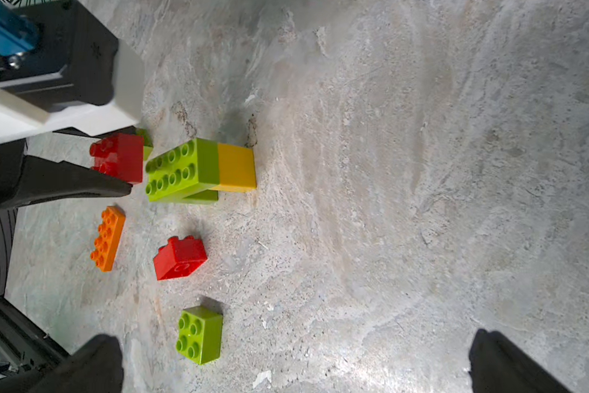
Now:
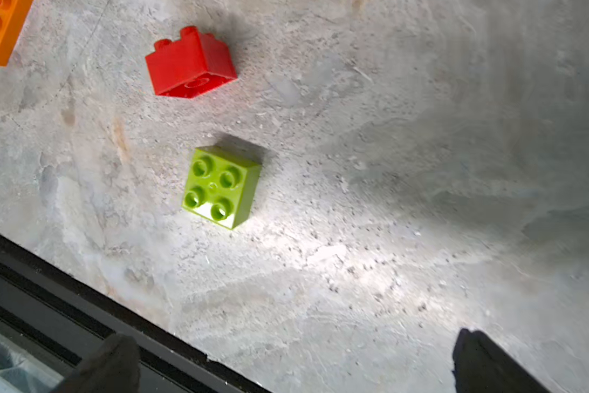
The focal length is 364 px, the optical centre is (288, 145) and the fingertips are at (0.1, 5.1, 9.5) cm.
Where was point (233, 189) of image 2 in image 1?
[199, 335]
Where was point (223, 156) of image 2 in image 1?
[196, 312]
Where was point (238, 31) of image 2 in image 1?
[206, 229]
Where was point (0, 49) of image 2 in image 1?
[106, 261]
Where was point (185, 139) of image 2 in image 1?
[187, 303]
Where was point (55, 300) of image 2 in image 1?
out of view
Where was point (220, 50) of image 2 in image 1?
[195, 244]
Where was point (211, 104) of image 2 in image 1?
[197, 278]
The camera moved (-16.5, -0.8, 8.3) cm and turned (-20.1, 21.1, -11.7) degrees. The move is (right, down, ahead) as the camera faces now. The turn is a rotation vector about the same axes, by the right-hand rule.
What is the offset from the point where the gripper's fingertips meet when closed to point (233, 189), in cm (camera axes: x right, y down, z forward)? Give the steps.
In image 1: (199, 335)
Lens distortion: small
With the camera's turn undone = (199, 335) rotated by (20.1, -21.1, 11.7) degrees = (26, 175)
Shift in x = 26 - 233 = -207 px
Pixels from centre = 26 - 288 = -262 px
Depth = (focal length * move right - pixels from centre * move ahead) / shift = (364 * (-16.5) - (-262) * 8.3) / (-207) = (-6006 - (-2174.6)) / (-207) = -3831.4 / (-207) = 18.5 cm
Right of the camera = (x - centre x) * depth / focal length = (233 - 288) * 18.5 / 364 = -2.8 cm
Down from the camera = (y - centre y) * depth / focal length = (189 - 145) * 18.5 / 364 = 2.2 cm
Offset = (right, down, depth) - fingertips = (-2.8, 2.2, 18.5) - (0.1, 5.1, 9.5) = (-2.9, -2.9, 9.0) cm
Is that point where the fingertips would close? no
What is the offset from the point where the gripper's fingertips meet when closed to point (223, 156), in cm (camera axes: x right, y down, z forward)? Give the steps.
In image 1: (196, 312)
Lens distortion: small
With the camera's turn undone = (196, 312) rotated by (20.1, -21.1, 11.7) degrees = (23, 152)
Shift in x = 23 - 223 = -200 px
Pixels from centre = 23 - 288 = -265 px
Depth = (focal length * move right - pixels from centre * move ahead) / shift = (364 * (-16.5) - (-265) * 8.3) / (-200) = (-6006 - (-2199.5)) / (-200) = -3806.5 / (-200) = 19.0 cm
Right of the camera = (x - centre x) * depth / focal length = (223 - 288) * 19.0 / 364 = -3.4 cm
Down from the camera = (y - centre y) * depth / focal length = (156 - 145) * 19.0 / 364 = 0.6 cm
Offset = (right, down, depth) - fingertips = (-3.4, 0.6, 19.0) - (0.1, 5.1, 9.5) = (-3.5, -4.5, 9.5) cm
Is that point where the fingertips would close? no
